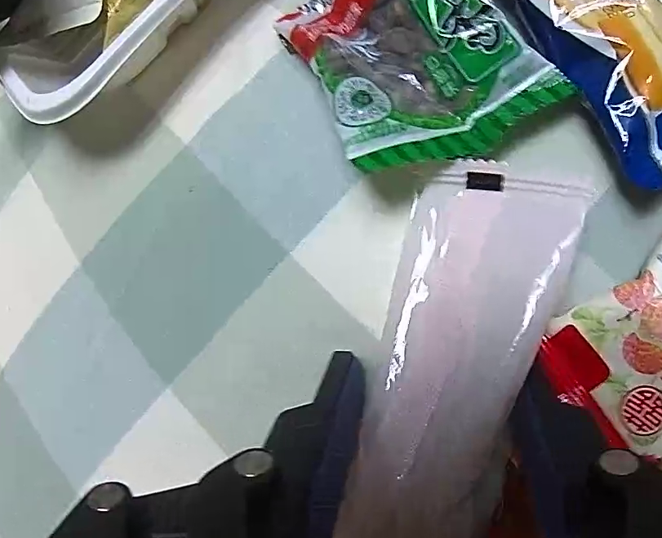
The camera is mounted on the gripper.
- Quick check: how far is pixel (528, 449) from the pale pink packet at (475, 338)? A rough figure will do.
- 0.03 m.
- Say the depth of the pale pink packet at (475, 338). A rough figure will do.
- 0.11 m.
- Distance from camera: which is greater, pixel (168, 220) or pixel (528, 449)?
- Pixel (168, 220).
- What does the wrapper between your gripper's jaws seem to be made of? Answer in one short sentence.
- It seems to be made of thin, shiny plastic film.
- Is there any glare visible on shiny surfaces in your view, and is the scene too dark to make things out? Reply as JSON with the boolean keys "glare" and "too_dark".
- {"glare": true, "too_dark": false}
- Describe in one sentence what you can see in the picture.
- A black gripper is around a long, pale pinkish packet above a green and white checked cloth, with several colourful packets nearby and part of a white tray at the top left.
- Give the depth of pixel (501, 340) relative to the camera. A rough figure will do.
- 0.11 m.
